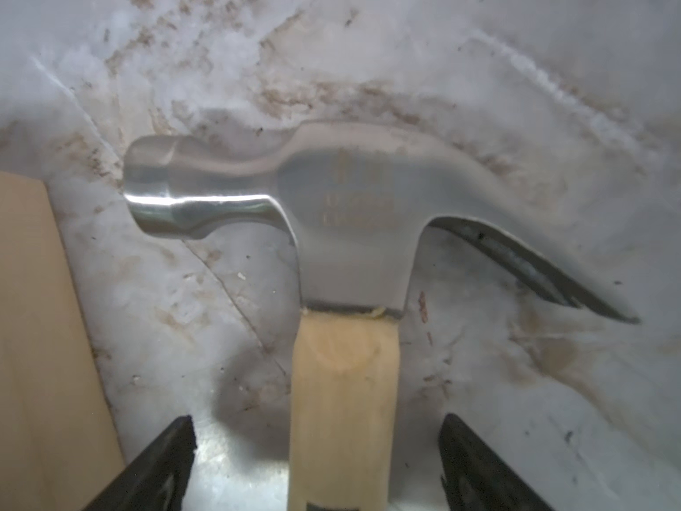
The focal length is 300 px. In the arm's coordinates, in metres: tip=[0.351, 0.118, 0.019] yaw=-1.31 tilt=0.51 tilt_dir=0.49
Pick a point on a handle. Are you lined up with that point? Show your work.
Handle: pixel (348, 444)
Spot straight below the gripper: (319, 433)
Gap right in the image ≈ 0.011 m
Gap up in the image ≈ 0.009 m, ignoring height (the point only appears below the landing spot because of the viewpoint)
Image right, in the arm's axes = (cos(yaw), sin(yaw)) = (cos(-1.31), sin(-1.31)) = (0.258, -0.966)
Image up, in the arm's axes = (-sin(yaw), cos(yaw)) = (0.966, 0.258)
Move = gap right · image right + gap up · image up = 0.011 · (0.258, -0.966) + 0.009 · (0.966, 0.258) = (0.012, -0.008) m
Target = tip + move = (0.351, 0.118) + (0.012, -0.008) = (0.363, 0.110) m
Distance to move = √(0.012² + (-0.008)²) = 0.014 m
Lined up (within 0.02 m)? 0.014 < 0.02, so yes
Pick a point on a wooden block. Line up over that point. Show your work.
Wooden block: pixel (3, 407)
Spot straight below the gripper: (319, 433)
Gap right in the image ≈ -0.080 m
Gap up in the image ≈ 0.014 m
Image right, in the arm's axes = (cos(yaw), sin(yaw)) = (cos(-1.31), sin(-1.31)) = (0.258, -0.966)
Image up, in the arm's axes = (-sin(yaw), cos(yaw)) = (0.966, 0.258)
Move = gap right · image right + gap up · image up = -0.080 · (0.258, -0.966) + 0.014 · (0.966, 0.258) = (-0.007, 0.081) m
Target = tip + move = (0.351, 0.118) + (-0.007, 0.081) = (0.344, 0.199) m
Distance to move = √((-0.007)² + 0.081²) = 0.081 m
Lined up to begin with (within 0.02 m)? 0.081 ≥ 0.02, so no
